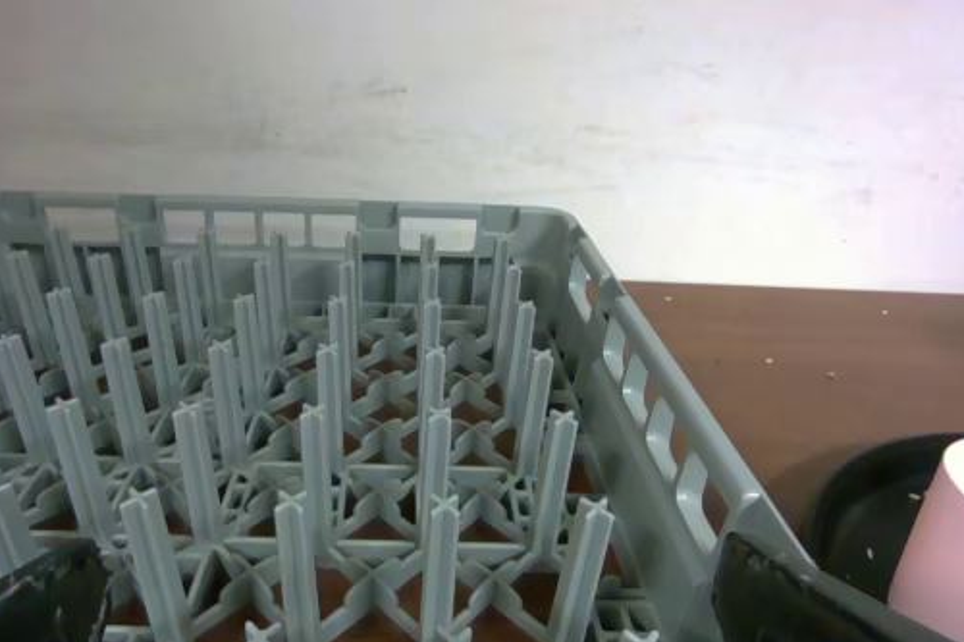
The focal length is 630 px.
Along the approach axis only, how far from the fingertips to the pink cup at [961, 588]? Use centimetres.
11 centimetres
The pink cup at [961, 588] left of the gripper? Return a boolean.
false
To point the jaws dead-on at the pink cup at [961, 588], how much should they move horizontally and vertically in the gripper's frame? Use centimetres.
right: 22 centimetres, down: 12 centimetres
